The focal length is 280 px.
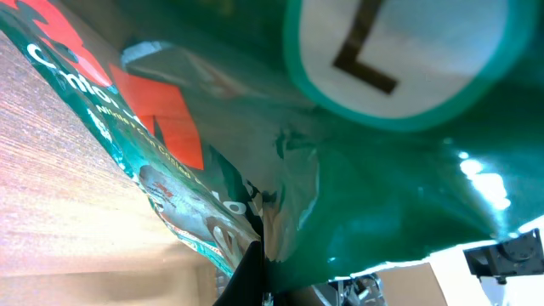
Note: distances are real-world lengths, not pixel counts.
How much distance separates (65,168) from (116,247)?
1.028ft

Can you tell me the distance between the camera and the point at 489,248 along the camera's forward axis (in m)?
0.35

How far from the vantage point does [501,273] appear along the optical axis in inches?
13.38

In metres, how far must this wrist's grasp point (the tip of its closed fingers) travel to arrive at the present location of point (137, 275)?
0.78

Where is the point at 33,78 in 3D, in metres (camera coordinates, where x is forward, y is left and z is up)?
(0.121, 0.105, 0.033)

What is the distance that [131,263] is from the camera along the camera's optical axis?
630 mm

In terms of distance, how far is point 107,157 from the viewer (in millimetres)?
194

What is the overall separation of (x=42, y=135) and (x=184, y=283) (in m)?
0.90

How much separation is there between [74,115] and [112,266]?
22.69 inches

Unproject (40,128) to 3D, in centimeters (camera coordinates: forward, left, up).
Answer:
(15.1, 12.7, 1.3)

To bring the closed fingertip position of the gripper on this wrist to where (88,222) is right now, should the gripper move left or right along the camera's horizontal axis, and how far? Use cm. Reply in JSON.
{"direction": "left", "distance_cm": 20.3}

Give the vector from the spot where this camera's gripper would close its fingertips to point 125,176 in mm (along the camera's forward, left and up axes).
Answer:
(131, 118, 15)

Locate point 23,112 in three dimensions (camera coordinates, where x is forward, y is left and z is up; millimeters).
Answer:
(138, 124, 20)

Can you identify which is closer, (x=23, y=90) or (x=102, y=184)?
(x=23, y=90)

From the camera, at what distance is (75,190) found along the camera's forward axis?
0.23 metres

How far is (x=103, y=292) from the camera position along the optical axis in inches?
24.33

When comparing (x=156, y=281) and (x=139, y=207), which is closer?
(x=139, y=207)

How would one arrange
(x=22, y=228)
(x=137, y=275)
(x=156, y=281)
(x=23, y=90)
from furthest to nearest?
(x=156, y=281), (x=137, y=275), (x=22, y=228), (x=23, y=90)

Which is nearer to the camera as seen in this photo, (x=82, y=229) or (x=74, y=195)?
(x=74, y=195)

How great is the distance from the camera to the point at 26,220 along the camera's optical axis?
0.26 metres

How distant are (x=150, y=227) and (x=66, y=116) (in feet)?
0.90

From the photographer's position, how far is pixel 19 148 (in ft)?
0.53

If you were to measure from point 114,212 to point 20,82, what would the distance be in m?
0.21

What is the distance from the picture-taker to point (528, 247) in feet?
1.11

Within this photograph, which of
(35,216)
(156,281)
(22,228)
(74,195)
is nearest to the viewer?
(74,195)

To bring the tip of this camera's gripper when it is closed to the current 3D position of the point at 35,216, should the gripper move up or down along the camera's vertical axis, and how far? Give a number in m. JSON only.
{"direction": "down", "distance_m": 0.026}

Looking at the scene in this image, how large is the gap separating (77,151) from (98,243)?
0.29m
